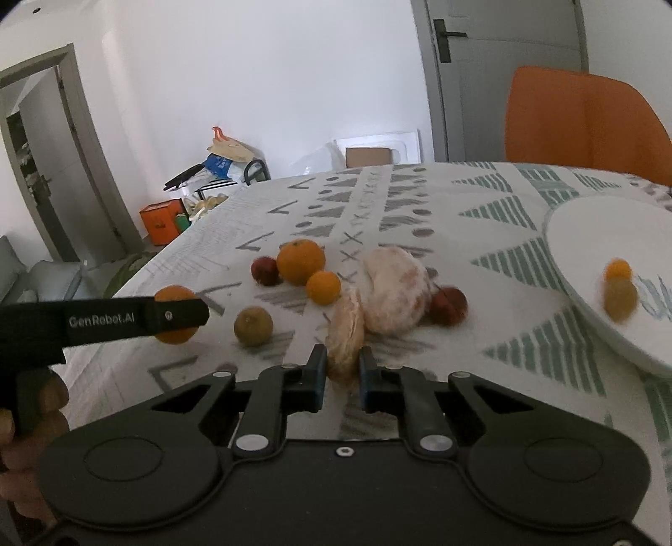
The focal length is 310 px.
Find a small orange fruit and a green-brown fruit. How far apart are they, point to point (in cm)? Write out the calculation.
Small orange fruit: at (323, 287), depth ≈ 22.4 cm
Green-brown fruit: at (253, 326), depth ≈ 20.2 cm
Offset in the image plane ≈ 5.3 cm
Depth offset = 22.4 − 20.2 = 2.2 cm
Straight-line distance = √(offset in the image plane² + depth offset²) = √(5.3² + 2.2²) = 5.7 cm
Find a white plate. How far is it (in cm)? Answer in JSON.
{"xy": [589, 232], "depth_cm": 19.9}
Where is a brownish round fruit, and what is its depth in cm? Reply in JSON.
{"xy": [449, 308], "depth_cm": 18.3}
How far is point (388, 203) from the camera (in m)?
0.342
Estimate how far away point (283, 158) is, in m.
1.790
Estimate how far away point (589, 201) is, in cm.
20.8
